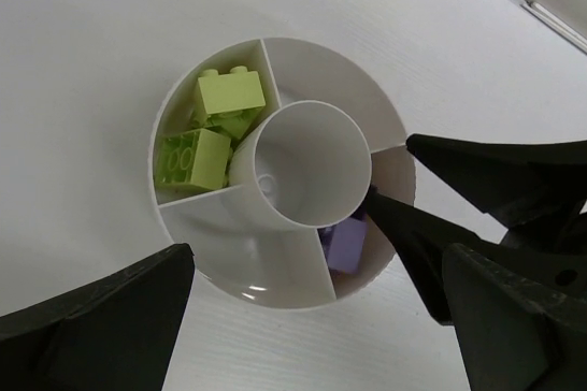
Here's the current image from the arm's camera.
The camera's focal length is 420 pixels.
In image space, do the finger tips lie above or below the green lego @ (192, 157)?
below
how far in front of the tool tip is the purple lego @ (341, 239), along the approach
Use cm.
approx. 5.8 centimeters
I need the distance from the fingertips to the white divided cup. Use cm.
approx. 14.1 centimeters
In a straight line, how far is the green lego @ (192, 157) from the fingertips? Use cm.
approx. 11.0 centimeters
